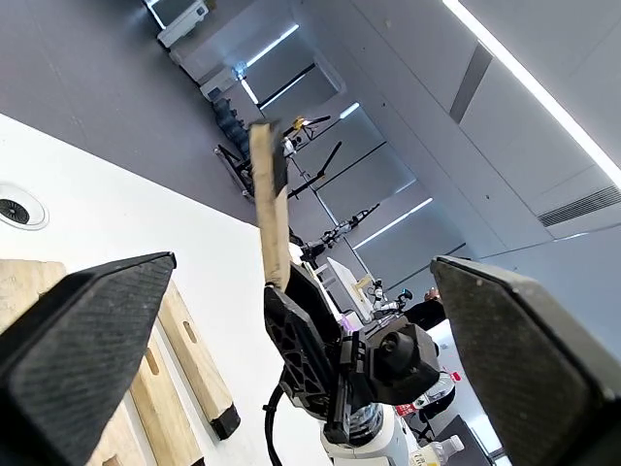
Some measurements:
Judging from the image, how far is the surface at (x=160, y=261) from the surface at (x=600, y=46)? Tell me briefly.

About 241.7 cm, straight-line.

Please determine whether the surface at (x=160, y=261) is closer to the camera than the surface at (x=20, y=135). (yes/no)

Yes.

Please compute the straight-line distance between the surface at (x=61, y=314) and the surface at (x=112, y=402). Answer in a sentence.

They're about 2.4 cm apart.

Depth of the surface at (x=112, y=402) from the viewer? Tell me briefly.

About 6.2 cm.

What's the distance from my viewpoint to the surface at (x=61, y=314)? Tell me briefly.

5.1 cm, roughly.

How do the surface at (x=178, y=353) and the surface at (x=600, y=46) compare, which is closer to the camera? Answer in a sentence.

The nearer one is the surface at (x=178, y=353).

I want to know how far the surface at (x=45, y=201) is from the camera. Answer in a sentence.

The depth is 32.4 cm.

